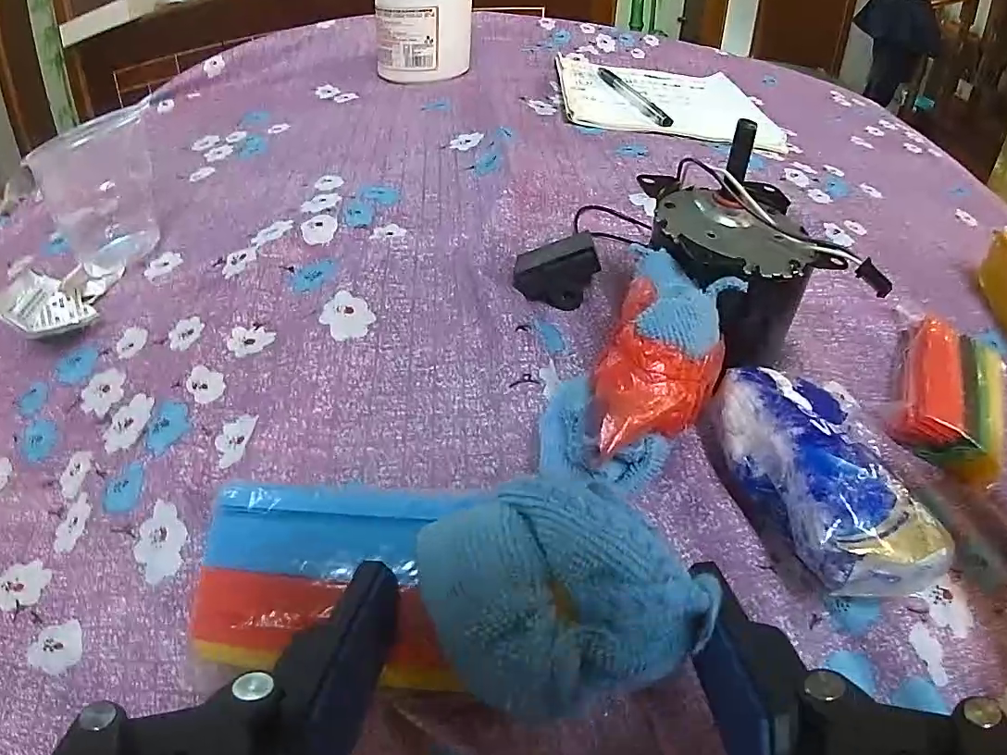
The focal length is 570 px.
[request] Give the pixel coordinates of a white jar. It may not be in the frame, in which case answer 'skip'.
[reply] column 423, row 23
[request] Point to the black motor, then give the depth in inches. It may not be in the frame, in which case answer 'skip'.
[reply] column 736, row 245, 6.5 in
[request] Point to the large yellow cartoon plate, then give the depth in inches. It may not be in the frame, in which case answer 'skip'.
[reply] skip
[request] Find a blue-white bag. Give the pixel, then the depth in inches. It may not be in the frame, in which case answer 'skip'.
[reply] column 828, row 495, 5.1 in
